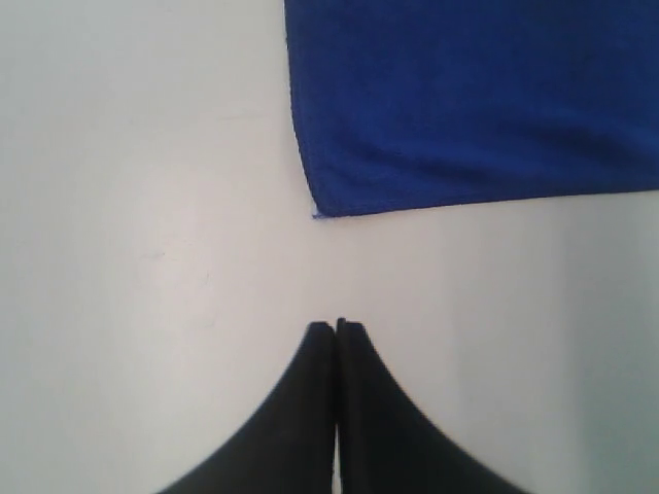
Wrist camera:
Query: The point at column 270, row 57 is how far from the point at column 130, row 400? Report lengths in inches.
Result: 8.9 in
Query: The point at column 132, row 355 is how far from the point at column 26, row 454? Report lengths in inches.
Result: 3.1 in
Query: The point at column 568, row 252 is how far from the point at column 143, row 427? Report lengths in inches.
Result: 10.5 in
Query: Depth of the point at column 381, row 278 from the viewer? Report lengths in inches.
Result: 11.9 in
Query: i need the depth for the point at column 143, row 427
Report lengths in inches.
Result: 11.4 in
